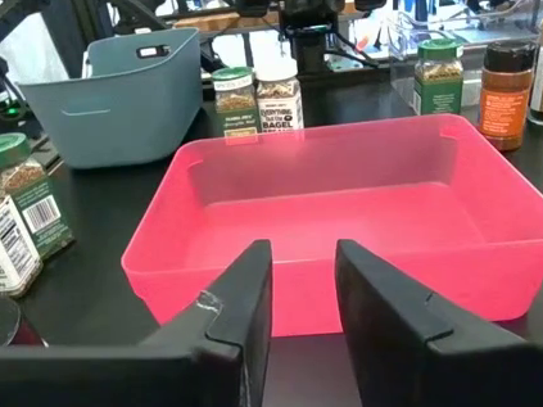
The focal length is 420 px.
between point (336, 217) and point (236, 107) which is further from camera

point (236, 107)

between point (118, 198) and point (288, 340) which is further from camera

point (118, 198)

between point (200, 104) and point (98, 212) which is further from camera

point (200, 104)

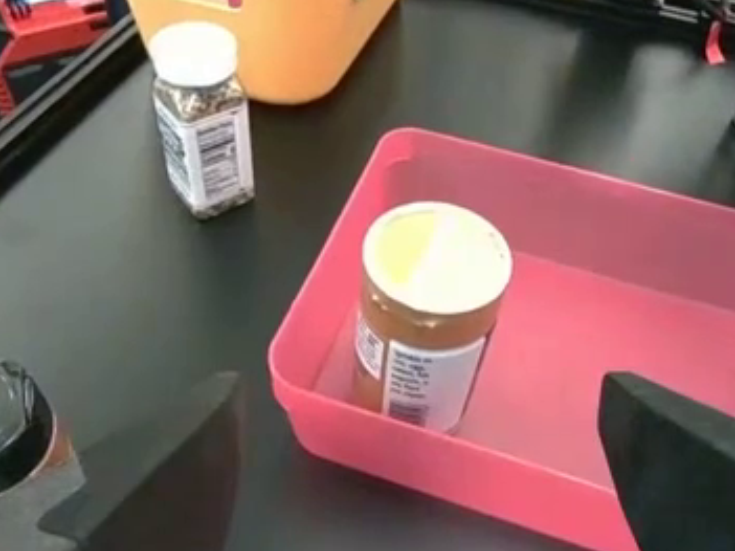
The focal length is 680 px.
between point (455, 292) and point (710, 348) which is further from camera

point (710, 348)

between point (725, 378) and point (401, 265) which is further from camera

point (725, 378)

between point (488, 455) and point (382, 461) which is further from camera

point (382, 461)

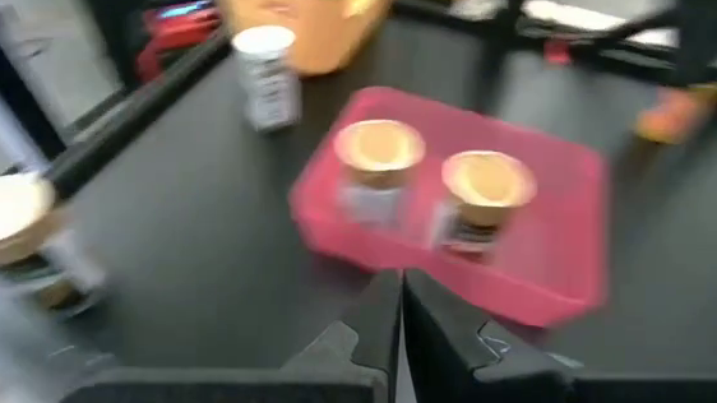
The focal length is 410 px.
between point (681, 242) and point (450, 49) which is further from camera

point (450, 49)

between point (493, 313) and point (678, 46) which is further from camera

point (493, 313)

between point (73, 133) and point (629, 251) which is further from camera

point (73, 133)

